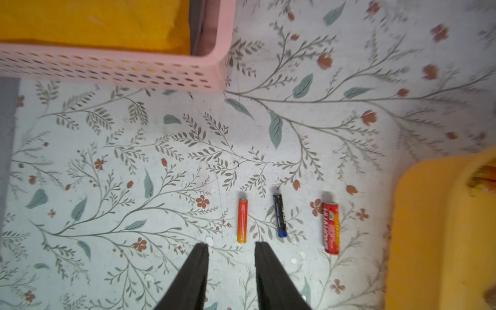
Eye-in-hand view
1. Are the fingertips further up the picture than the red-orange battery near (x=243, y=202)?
no
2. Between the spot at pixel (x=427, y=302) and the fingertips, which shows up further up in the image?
the fingertips
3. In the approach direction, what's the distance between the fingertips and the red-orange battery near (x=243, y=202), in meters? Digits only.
0.087
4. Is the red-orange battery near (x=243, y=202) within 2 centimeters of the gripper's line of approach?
no
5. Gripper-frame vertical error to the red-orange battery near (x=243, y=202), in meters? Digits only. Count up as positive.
-0.045
